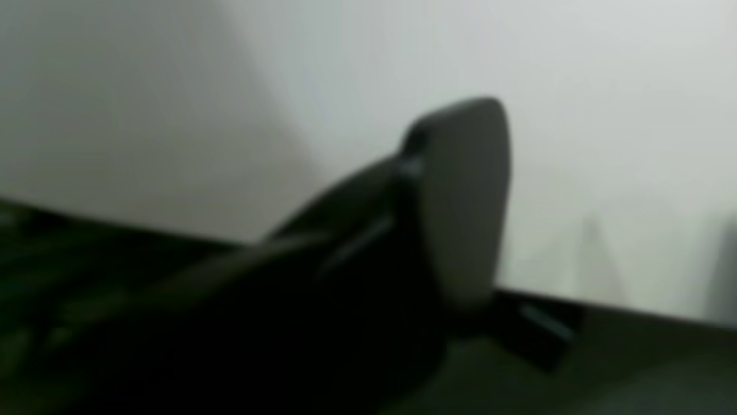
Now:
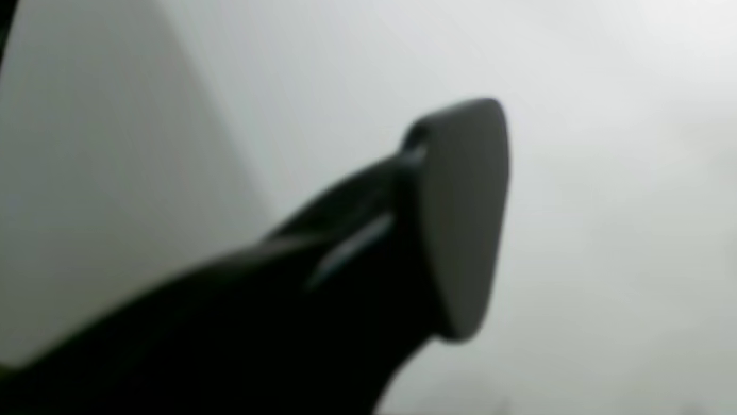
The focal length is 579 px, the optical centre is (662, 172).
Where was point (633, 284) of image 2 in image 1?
[730, 119]
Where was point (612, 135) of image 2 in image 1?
out of view
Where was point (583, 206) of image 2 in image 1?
[664, 0]
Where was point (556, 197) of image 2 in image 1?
out of view
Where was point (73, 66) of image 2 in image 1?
out of view
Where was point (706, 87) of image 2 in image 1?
out of view
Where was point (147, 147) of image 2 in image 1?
out of view
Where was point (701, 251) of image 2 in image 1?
out of view
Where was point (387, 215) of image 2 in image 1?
on the gripper
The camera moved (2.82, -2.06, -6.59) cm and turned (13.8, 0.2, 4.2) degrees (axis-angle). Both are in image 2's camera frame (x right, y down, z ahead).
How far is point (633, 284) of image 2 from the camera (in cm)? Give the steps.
Same point in image 1: (730, 119)
Lens distortion: small
Corrected for the turn = (730, 119) rotated by (-13.8, -0.2, -4.2) degrees = (729, 254)
Disparity in x = 729 - 633 = 96 px
Pixels from centre = 729 - 662 = 67 px
Depth = (focal length · move right - pixels from centre · move ahead) / disparity = (579 · 2.82 - 67 · (-6.59)) / 96 = (1632.78 - (-441.53)) / 96 = 2074.31 / 96 = 21.6 cm
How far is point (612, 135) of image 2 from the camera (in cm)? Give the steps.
Same point in image 1: out of view, so can't triangulate
Depth ≈ 22.4 cm
